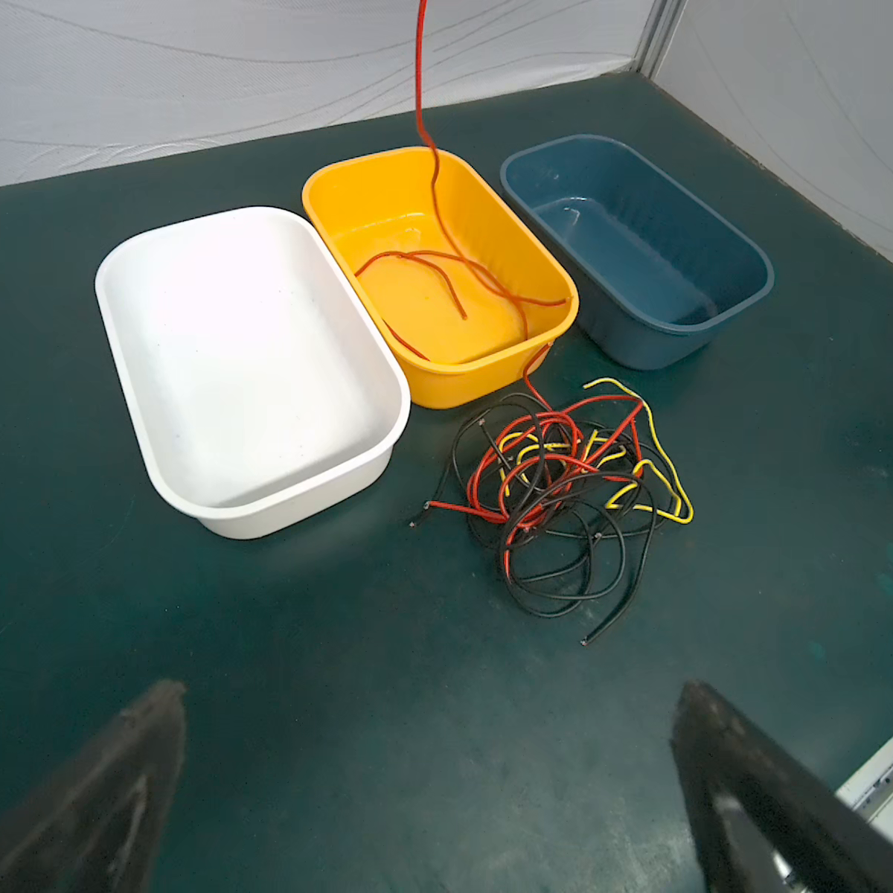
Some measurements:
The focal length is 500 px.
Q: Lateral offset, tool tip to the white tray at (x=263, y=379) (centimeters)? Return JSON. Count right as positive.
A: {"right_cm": -12.5}
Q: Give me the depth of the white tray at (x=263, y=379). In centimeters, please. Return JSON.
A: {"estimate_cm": 40.2}
